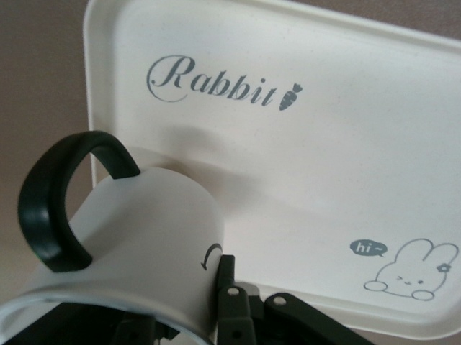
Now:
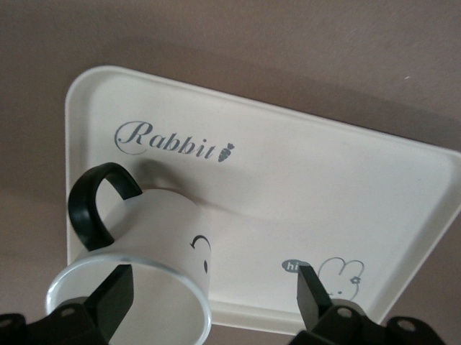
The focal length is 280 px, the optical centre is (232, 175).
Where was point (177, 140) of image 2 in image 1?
[227, 81]
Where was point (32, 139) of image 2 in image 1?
[48, 85]
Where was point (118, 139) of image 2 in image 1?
[151, 82]
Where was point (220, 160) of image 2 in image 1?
[281, 108]
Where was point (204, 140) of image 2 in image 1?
[263, 80]
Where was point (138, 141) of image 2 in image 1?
[177, 84]
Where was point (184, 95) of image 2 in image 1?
[238, 15]
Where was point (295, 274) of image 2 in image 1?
[366, 257]
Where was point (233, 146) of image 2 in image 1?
[300, 88]
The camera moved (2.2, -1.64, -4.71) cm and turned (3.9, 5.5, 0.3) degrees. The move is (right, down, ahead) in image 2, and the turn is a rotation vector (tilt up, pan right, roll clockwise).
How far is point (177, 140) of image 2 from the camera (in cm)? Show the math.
Same point in image 1: (227, 81)
Lens distortion: small
With the camera's turn undone = (227, 81) rotated by (-3.9, -5.5, -0.3) degrees = (200, 101)
Disparity in y = 101 - 140 = -39 px
Pixels from centre = 101 - 175 = -74 px
Depth = (focal length * move down - pixels from centre * move ahead) / disparity = (280 * (-1.64) - (-74) * (-4.71)) / (-39) = (-459.2 - 348.54) / (-39) = -807.74 / (-39) = 20.7 cm
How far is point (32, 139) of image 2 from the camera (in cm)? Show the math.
Same point in image 1: (48, 85)
Lens distortion: small
With the camera's turn undone = (48, 85) rotated by (-3.9, -5.5, -0.3) degrees = (11, 101)
Disparity in y = 101 - 139 = -38 px
Pixels from centre = 101 - 175 = -74 px
Depth = (focal length * move down - pixels from centre * move ahead) / disparity = (280 * (-1.64) - (-74) * (-4.71)) / (-38) = (-459.2 - 348.54) / (-38) = -807.74 / (-38) = 21.3 cm
